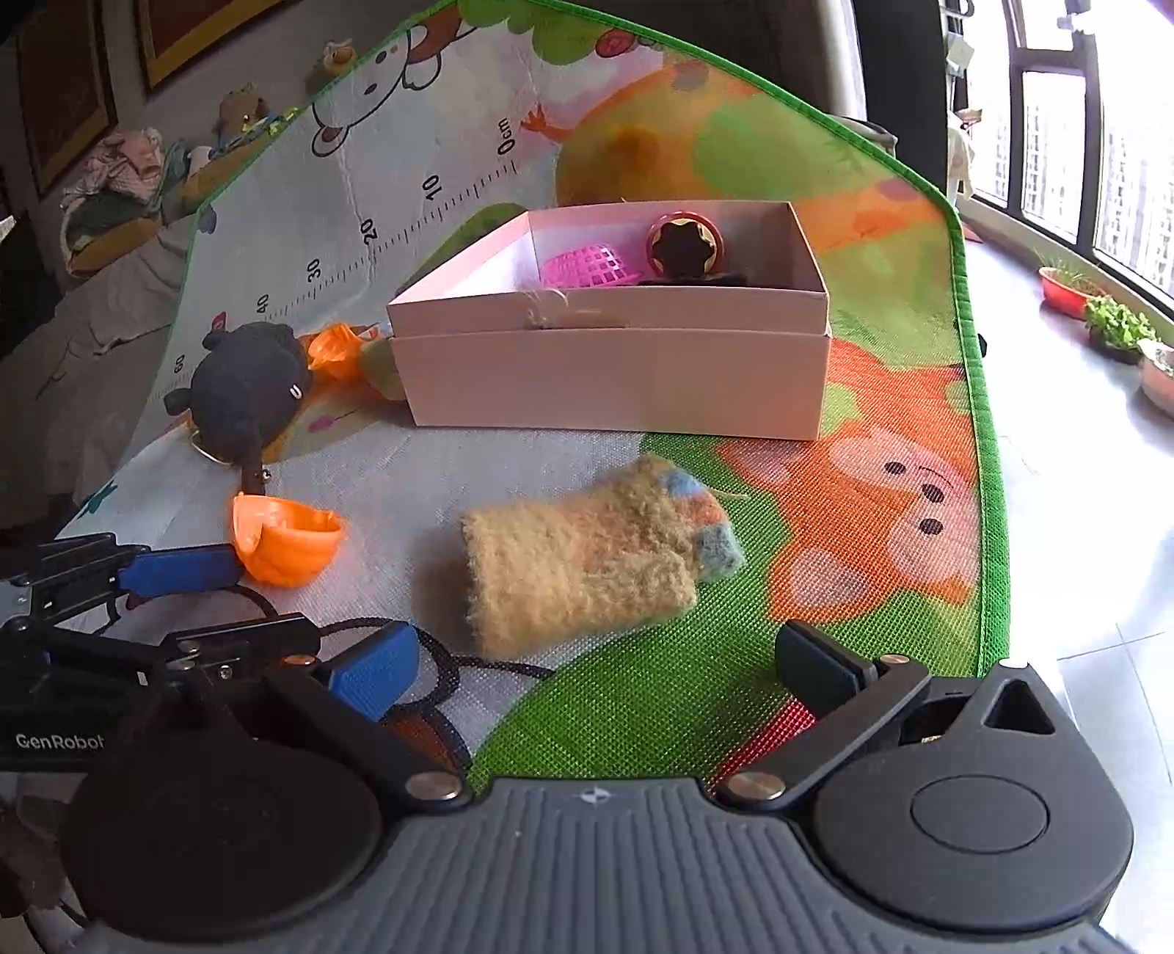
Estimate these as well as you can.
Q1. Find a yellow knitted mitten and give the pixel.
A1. (580,569)

